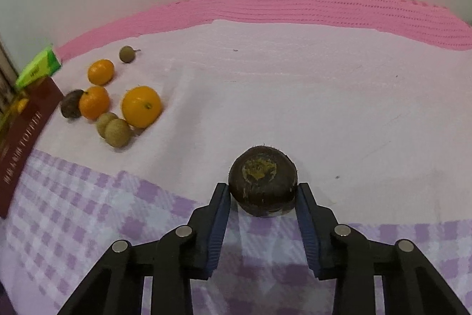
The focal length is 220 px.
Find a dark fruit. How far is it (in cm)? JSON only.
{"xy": [263, 180], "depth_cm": 10.9}
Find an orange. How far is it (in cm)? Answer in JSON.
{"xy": [141, 106], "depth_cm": 15.2}
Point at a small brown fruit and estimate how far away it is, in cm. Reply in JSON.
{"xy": [103, 120], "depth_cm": 16.0}
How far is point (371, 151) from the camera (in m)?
0.138
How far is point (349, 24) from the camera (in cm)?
25.3
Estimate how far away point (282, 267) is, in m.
0.102
